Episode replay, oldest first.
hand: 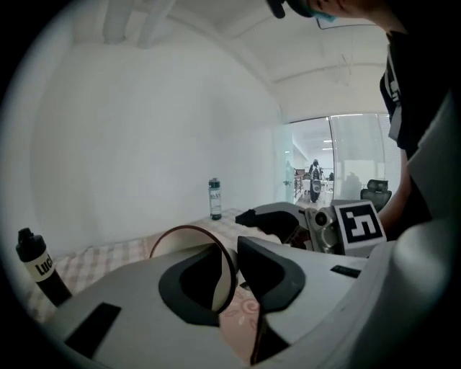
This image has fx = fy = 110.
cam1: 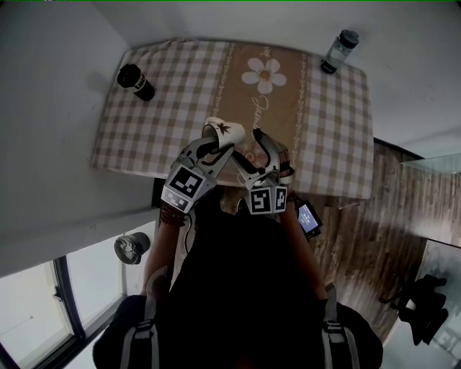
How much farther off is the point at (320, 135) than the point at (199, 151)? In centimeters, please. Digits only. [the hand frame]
194.9

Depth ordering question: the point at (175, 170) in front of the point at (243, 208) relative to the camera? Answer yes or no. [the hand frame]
Yes

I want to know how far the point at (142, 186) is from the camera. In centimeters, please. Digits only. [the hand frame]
43.9

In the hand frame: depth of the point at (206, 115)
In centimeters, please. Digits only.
67.7

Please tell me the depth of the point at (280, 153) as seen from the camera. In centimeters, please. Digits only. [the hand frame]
170.8

